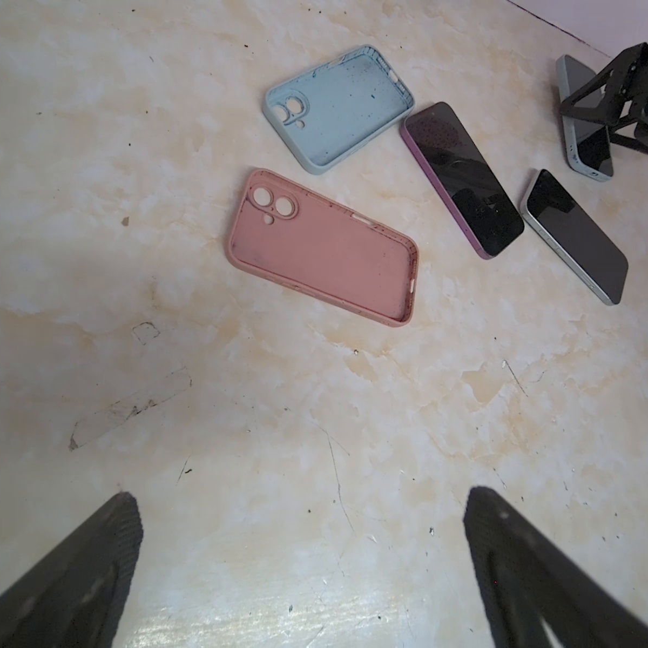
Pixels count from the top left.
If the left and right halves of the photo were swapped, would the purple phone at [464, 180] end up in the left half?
yes
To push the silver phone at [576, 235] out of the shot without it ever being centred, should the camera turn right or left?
left
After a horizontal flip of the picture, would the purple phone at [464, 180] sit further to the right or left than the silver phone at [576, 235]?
right
